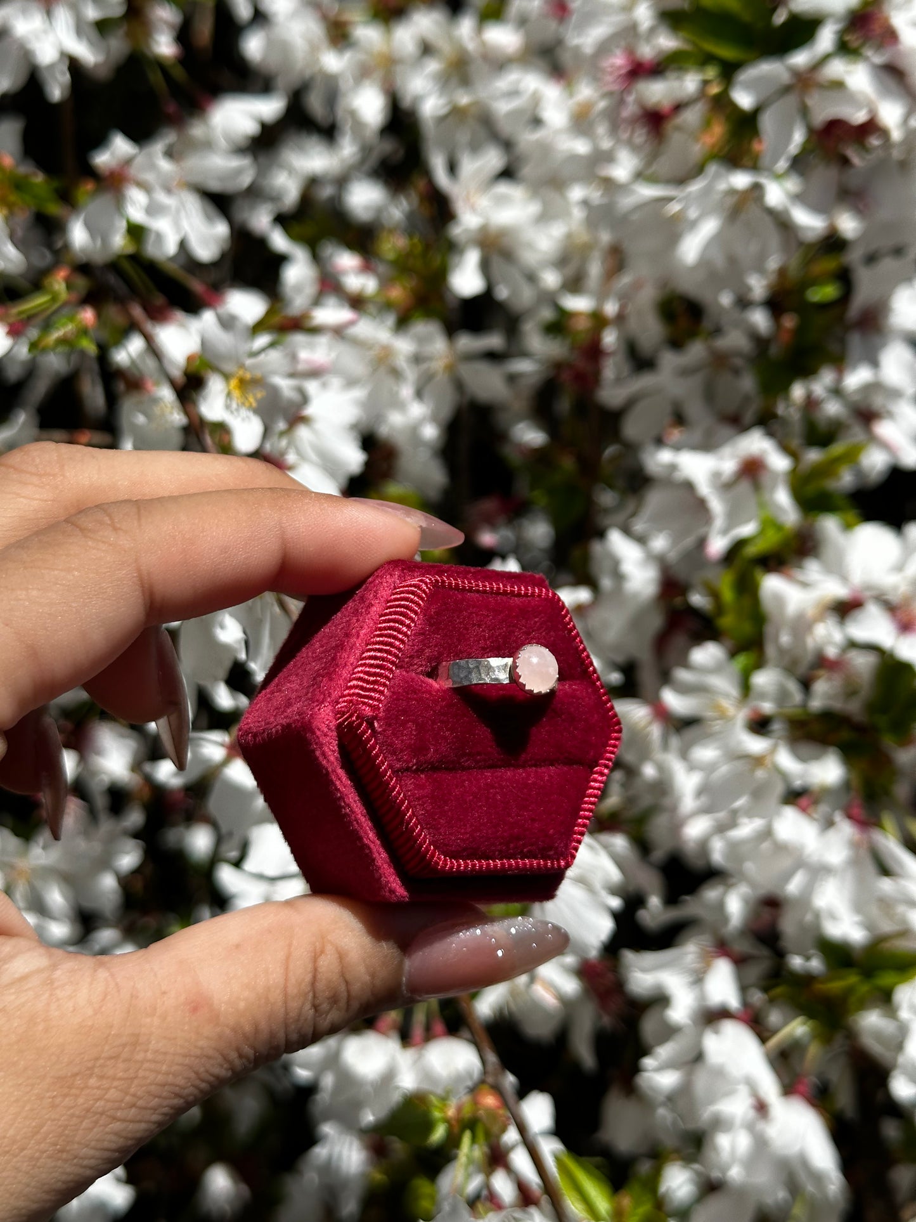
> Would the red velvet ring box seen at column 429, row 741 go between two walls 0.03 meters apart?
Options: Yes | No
No
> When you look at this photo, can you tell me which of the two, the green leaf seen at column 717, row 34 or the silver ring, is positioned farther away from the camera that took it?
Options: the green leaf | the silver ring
the green leaf
